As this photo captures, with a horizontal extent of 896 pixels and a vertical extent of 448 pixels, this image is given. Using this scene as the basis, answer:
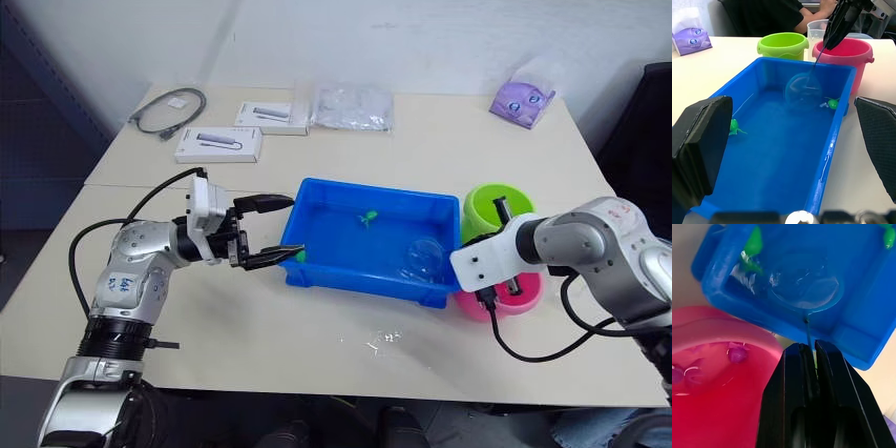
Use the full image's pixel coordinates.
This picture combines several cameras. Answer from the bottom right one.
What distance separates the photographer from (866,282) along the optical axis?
0.773 feet

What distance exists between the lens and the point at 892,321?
0.204 m

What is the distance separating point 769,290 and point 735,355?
72 mm

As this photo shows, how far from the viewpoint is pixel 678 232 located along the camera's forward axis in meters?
0.145

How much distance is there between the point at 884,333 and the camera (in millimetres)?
207

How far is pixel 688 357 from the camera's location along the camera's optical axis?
168 millimetres

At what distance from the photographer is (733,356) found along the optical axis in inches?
7.22

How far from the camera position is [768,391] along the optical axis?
6.3 cm

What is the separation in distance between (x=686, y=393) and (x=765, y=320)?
12.4 centimetres

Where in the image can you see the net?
[805, 286]

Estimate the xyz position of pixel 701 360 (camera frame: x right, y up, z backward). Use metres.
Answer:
(-0.076, -0.023, -0.175)

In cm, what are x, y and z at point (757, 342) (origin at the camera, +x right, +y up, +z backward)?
(-1.5, -0.4, -10.7)

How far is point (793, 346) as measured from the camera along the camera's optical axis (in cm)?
8.3
